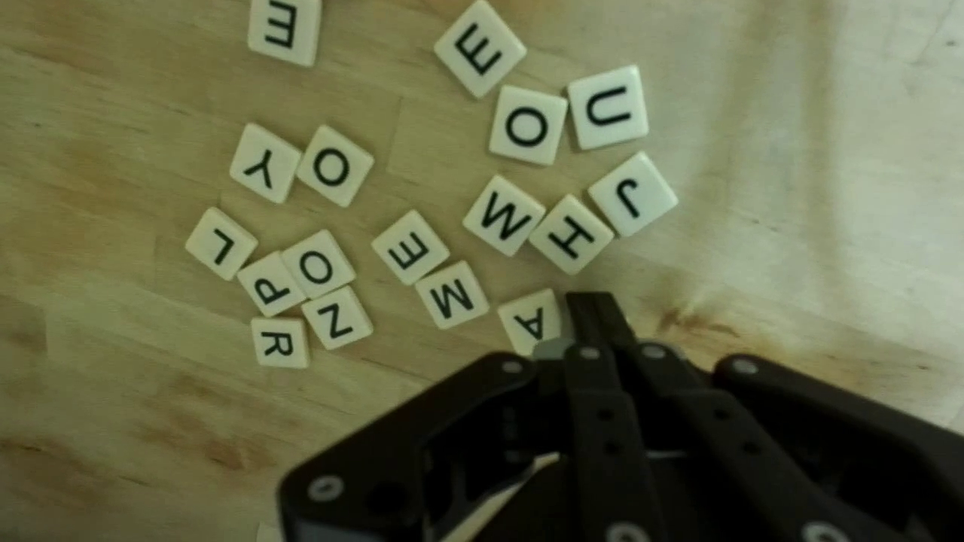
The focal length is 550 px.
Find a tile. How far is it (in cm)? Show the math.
Position in the image: (530, 111)
Opposite edges: (520, 159), (535, 91)
Size in the image = √((535 - 520)² + (159 - 91)²) = 70 px
Real size ≈ 1.9 cm
Distance = focal length · real size / size in the image = 550 · 1.9 / 70 = 14.9 cm
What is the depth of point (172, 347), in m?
0.207
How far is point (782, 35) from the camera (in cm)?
14.0
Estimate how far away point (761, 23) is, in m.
0.140
